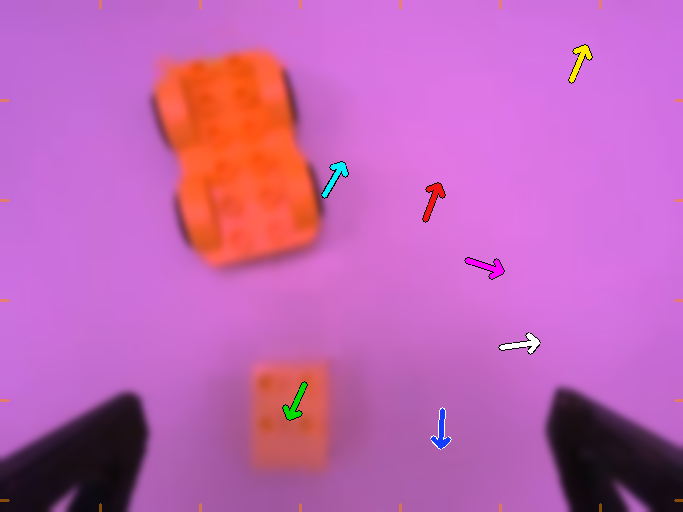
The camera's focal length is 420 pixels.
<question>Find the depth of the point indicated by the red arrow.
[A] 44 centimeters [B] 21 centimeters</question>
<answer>[B] 21 centimeters</answer>
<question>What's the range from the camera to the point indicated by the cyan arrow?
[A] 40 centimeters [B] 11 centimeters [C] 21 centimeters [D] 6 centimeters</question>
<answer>[C] 21 centimeters</answer>
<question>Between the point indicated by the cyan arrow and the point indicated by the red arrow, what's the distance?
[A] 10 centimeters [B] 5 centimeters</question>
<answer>[B] 5 centimeters</answer>
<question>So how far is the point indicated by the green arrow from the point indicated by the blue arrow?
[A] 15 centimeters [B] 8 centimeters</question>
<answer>[B] 8 centimeters</answer>
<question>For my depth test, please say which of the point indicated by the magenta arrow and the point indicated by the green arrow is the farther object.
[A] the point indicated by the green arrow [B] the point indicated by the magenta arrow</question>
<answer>[B] the point indicated by the magenta arrow</answer>
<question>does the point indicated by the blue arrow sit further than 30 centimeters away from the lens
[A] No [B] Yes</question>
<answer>[A] No</answer>
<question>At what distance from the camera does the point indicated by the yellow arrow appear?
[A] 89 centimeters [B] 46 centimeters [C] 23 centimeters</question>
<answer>[C] 23 centimeters</answer>
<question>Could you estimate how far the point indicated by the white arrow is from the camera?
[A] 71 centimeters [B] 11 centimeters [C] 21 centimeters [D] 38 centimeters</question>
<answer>[C] 21 centimeters</answer>
